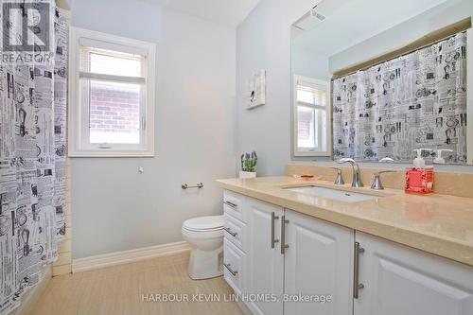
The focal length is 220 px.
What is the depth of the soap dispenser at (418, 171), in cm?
96.0
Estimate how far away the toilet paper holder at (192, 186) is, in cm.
233.0
